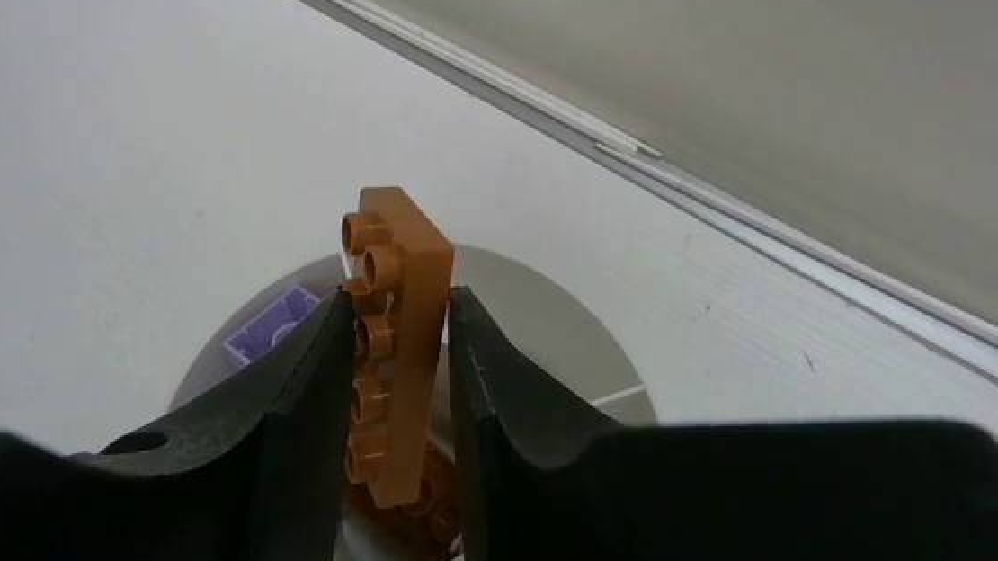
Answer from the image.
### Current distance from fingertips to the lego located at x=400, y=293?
I'd put it at 1.7 cm.

